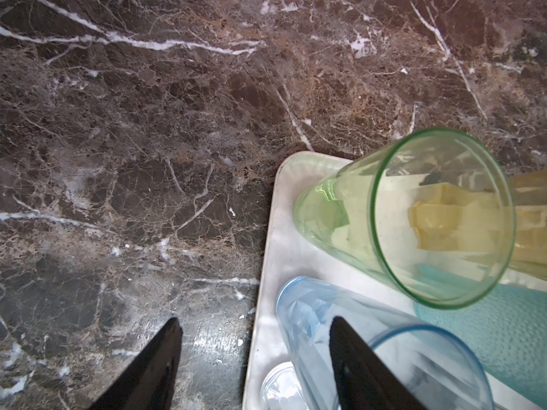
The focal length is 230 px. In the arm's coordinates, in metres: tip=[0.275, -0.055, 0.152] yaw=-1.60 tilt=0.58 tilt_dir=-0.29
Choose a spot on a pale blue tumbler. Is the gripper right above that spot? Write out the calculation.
Pale blue tumbler: pixel (395, 333)
Where the gripper would land: (227, 266)
Offset right in the image ≈ 0.065 m
Offset up in the image ≈ -0.005 m
Image right, in the arm's axes = (cos(yaw), sin(yaw)) = (cos(-1.60), sin(-1.60)) = (-0.029, -1.000)
Image up, in the arm's axes = (-sin(yaw), cos(yaw)) = (1.000, -0.029)
Move = offset right × image right + offset up × image up = 0.065 × (-0.029, -1.000) + (-0.005) × (1.000, -0.029) = (-0.007, -0.065) m
Goal = tip + move = (0.275, -0.055) + (-0.007, -0.065) = (0.268, -0.120) m
Distance to move = √((-0.007)² + (-0.065)²) = 0.065 m
Lined up (within 0.02 m)? 0.065 ≥ 0.02, so no
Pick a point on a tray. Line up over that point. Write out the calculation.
Tray: pixel (293, 258)
Where the gripper would land: (227, 266)
Offset right in the image ≈ 0.068 m
Offset up in the image ≈ 0.006 m
Image right, in the arm's axes = (cos(yaw), sin(yaw)) = (cos(-1.60), sin(-1.60)) = (-0.029, -1.000)
Image up, in the arm's axes = (-sin(yaw), cos(yaw)) = (1.000, -0.029)
Move = offset right × image right + offset up × image up = 0.068 × (-0.029, -1.000) + 0.006 × (1.000, -0.029) = (0.004, -0.068) m
Goal = tip + move = (0.275, -0.055) + (0.004, -0.068) = (0.279, -0.123) m
Distance to move = √(0.004² + (-0.068)²) = 0.068 m
Lined up before the move (within 0.02 m)? 0.068 ≥ 0.02, so no
